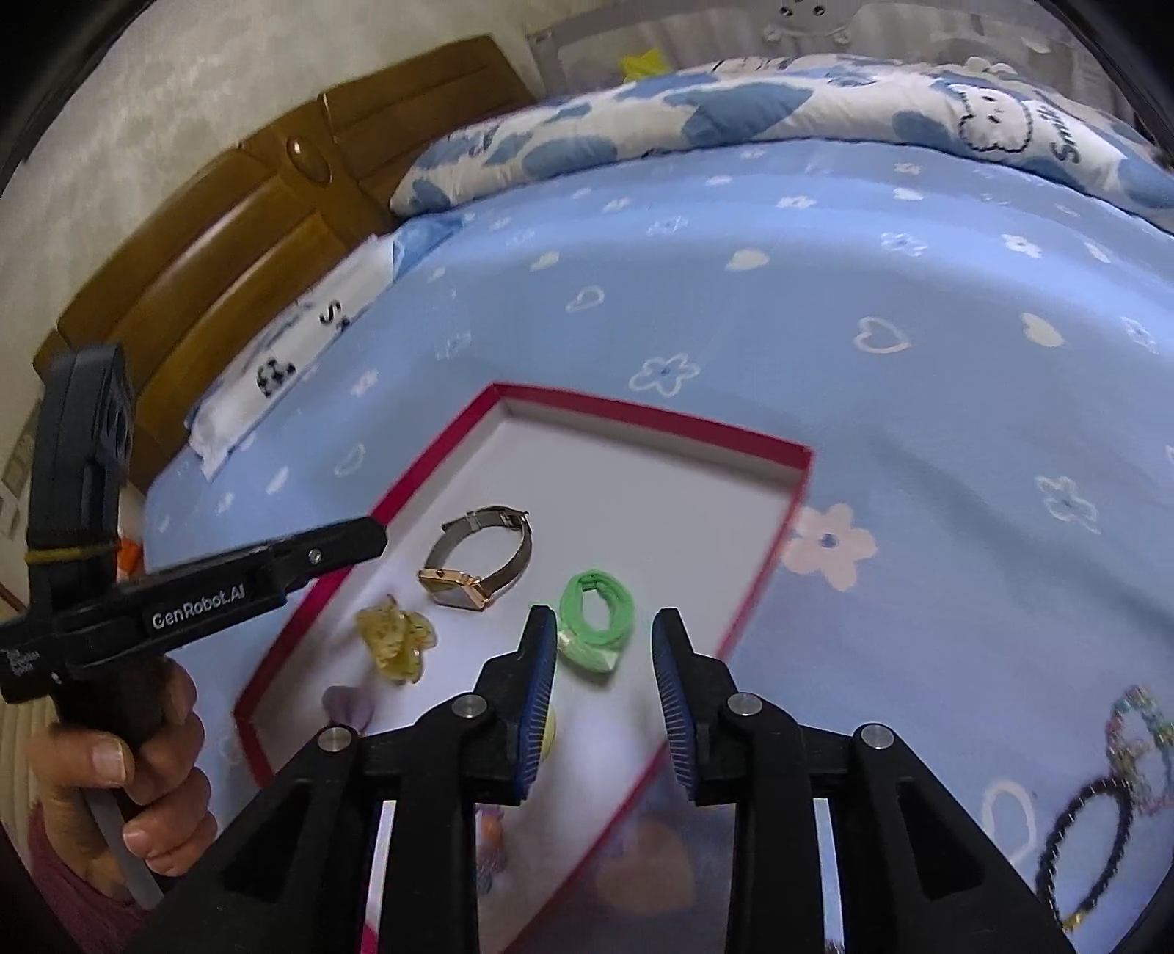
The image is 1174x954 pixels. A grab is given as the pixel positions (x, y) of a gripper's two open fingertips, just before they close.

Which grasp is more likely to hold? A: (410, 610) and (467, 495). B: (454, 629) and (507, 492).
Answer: B

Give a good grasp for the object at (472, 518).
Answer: [[456, 622], [495, 499]]

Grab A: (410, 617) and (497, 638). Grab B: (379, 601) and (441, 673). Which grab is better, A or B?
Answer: B

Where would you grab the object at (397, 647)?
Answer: [[399, 597], [413, 698]]

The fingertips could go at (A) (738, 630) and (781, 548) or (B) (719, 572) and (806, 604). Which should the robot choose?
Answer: B

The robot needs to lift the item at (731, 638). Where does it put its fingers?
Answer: [[737, 573], [791, 593]]

